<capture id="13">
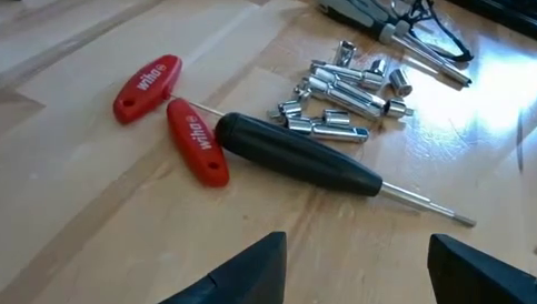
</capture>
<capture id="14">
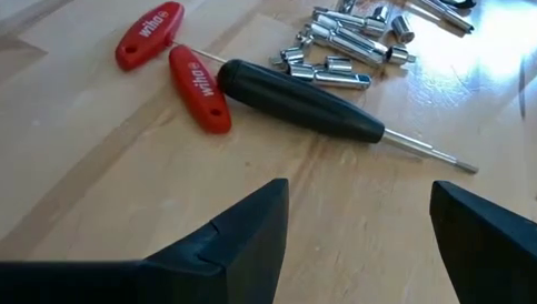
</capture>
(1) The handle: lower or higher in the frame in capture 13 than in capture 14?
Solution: lower
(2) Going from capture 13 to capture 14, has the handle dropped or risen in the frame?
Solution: risen
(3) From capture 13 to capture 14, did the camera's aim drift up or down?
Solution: down
